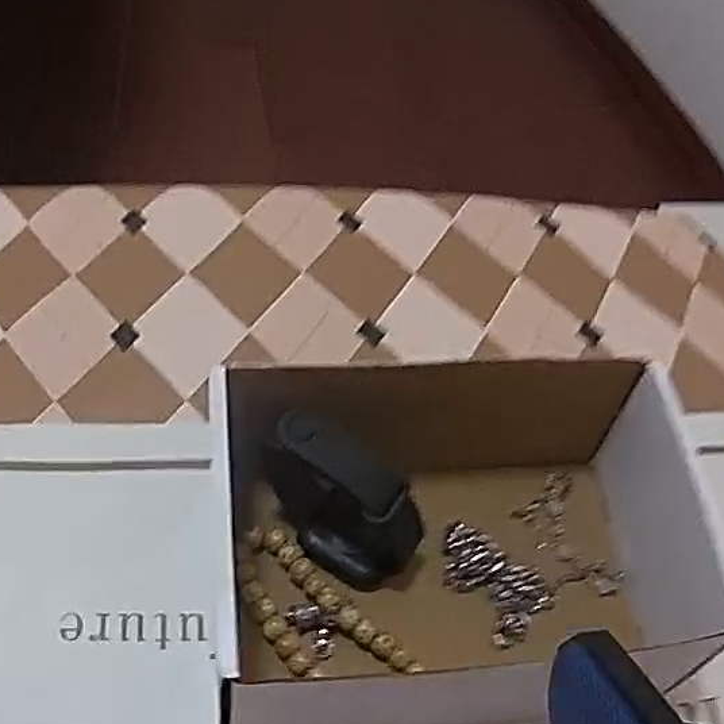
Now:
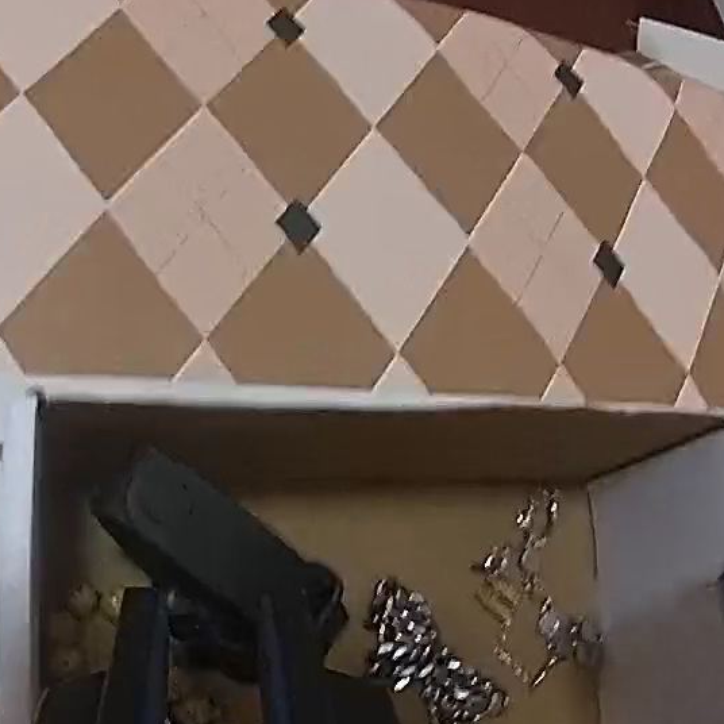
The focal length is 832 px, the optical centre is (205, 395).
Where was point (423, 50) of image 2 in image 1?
[443, 224]
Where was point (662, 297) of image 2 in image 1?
[635, 349]
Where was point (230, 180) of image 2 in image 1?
[325, 311]
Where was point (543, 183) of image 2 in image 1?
[536, 291]
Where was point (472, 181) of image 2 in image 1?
[485, 296]
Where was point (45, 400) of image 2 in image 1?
[231, 369]
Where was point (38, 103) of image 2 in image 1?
[199, 277]
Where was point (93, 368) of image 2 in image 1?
hidden
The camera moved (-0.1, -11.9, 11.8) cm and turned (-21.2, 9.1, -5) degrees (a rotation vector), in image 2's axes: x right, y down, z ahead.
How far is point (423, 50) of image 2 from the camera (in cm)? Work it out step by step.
Same point in image 1: (443, 224)
Lens distortion: too large to triangulate
Depth by eye ≈ 29.1 cm
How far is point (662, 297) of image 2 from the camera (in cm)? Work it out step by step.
Same point in image 1: (635, 349)
Lens distortion: too large to triangulate
Depth by eye ≈ 28.1 cm
